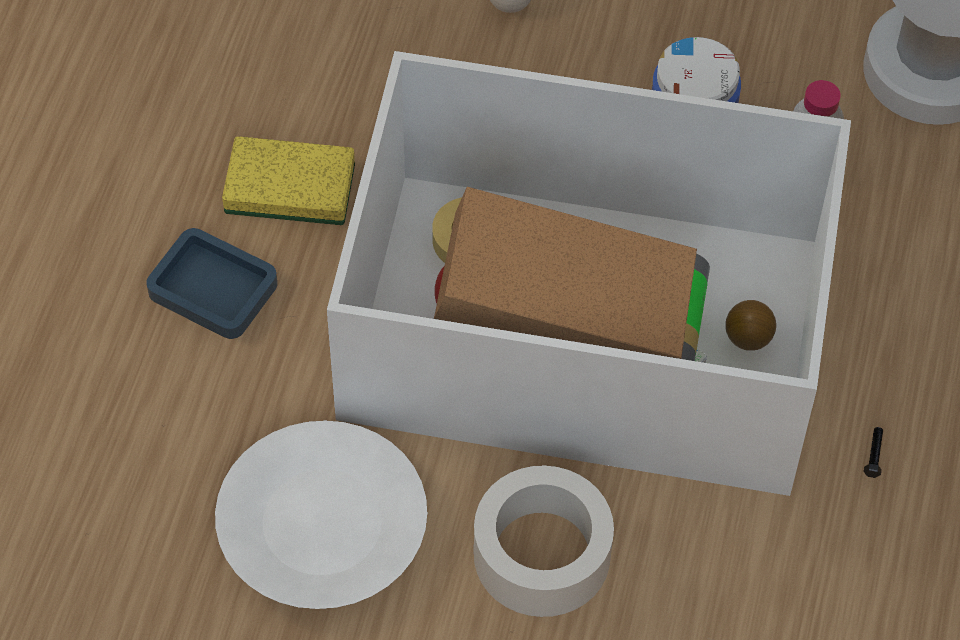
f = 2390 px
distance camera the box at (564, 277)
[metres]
1.89 m
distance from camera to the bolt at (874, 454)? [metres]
1.97 m
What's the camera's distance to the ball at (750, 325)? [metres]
1.99 m
